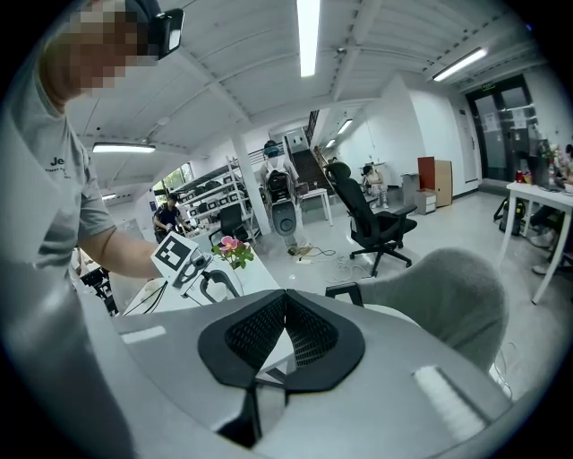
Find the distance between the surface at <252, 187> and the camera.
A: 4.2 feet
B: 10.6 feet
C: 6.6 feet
B
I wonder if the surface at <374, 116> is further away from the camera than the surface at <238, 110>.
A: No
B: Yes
B
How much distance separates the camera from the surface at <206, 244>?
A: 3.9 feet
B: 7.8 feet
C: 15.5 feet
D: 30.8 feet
B
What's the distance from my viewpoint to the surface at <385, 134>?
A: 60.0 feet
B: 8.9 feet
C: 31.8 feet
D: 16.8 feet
B
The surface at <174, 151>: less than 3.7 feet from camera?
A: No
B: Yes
A
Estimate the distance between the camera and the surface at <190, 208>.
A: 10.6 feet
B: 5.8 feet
A
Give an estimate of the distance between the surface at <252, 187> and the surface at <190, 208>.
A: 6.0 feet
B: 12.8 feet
A
